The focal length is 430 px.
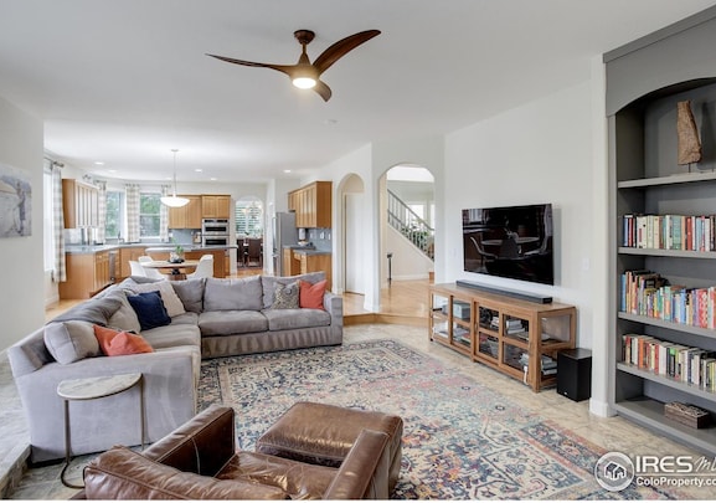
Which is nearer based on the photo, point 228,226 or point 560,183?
point 560,183

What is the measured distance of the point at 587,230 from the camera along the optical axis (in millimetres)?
3868

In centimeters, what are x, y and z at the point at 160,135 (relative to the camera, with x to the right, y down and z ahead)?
(-275, -160, 589)

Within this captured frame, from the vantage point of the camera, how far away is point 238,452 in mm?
2009

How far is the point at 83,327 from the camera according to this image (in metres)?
2.86

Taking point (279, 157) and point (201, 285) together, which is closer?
point (201, 285)

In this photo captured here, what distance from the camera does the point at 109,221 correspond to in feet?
35.4

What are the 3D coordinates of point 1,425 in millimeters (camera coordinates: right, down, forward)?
(-2468, 1203, 2921)

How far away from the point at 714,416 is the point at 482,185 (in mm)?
3155

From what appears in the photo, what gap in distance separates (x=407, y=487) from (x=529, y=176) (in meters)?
3.36

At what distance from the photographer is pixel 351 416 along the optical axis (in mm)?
2271

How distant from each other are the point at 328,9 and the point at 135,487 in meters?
2.50

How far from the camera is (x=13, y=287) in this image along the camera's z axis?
4474 millimetres

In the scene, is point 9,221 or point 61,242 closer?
point 9,221

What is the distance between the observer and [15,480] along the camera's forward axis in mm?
2398

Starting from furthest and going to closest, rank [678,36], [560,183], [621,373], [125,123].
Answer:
1. [125,123]
2. [560,183]
3. [621,373]
4. [678,36]

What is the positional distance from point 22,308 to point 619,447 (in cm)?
581

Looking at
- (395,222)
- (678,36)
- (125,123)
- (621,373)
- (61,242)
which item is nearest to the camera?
(678,36)

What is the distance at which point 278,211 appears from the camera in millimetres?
11012

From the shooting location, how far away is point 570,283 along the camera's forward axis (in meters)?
4.08

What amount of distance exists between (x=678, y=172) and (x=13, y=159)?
6.10 m

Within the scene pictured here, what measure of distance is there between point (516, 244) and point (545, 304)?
75 centimetres

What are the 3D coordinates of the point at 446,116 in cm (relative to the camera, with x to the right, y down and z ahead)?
(102, -158, 500)
